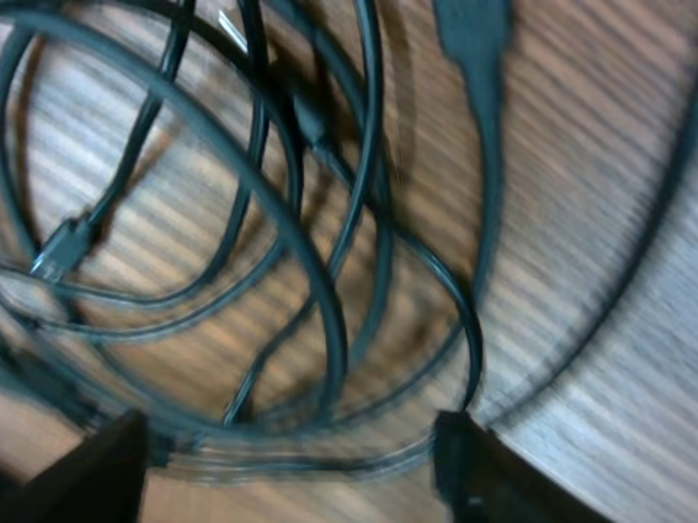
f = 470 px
What distance separates pixel (x=506, y=28) from the camera, in centimeters? Tell me briefly. Depth: 8.9cm.
How far back from the lens is pixel (x=167, y=381), in centimeters? Tell me briefly. I'd say 15.4cm.
Depth of pixel (x=89, y=233) from the viewer, in centimeters? Tell me briefly. Pixel (x=89, y=233) sits about 12.6cm away.
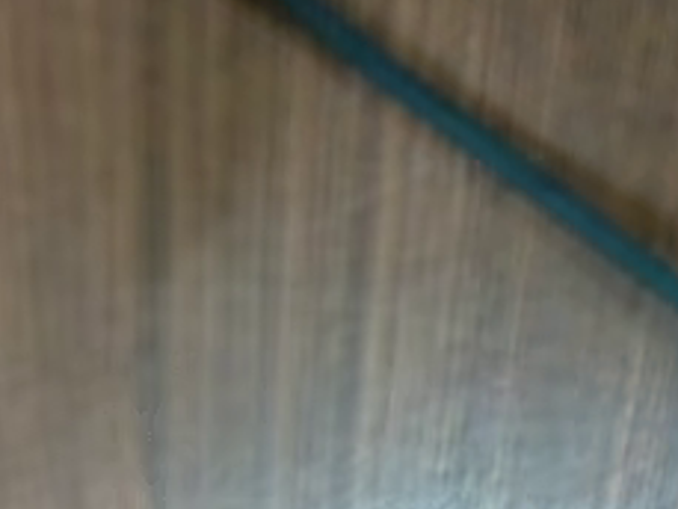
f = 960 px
What distance separates pixel (x=122, y=193) from the camera, in centimeters? Tell me briefly. Depth: 13.4cm.
How far back from the lens is pixel (x=670, y=353), in centimeters? Tell me briefly. I'd say 11.9cm.
Depth of pixel (x=430, y=395) from the viewer, in centimeters? Tell me briefly. Pixel (x=430, y=395) sits about 13.0cm away.
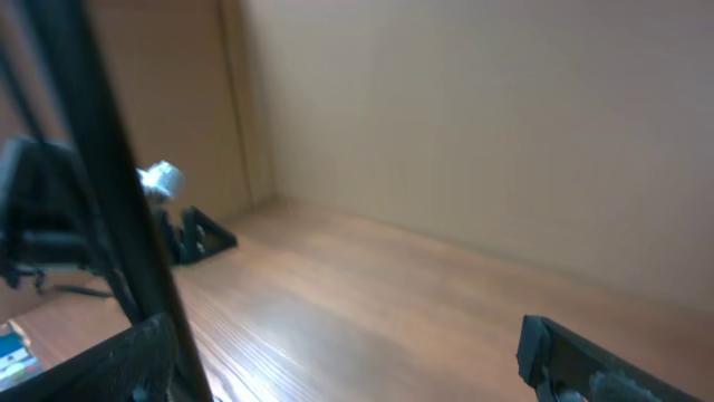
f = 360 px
What distance separates pixel (x=683, y=356) from the camera, in centimeters? Tell me briefly. Depth: 64.0cm.
How far back from the lens is pixel (x=677, y=135), in centimeters? Tell me briefly. I'd say 64.6cm.
Depth of pixel (x=327, y=318) from the viewer, in centimeters? Tell me briefly. Pixel (x=327, y=318) sits about 74.8cm away.
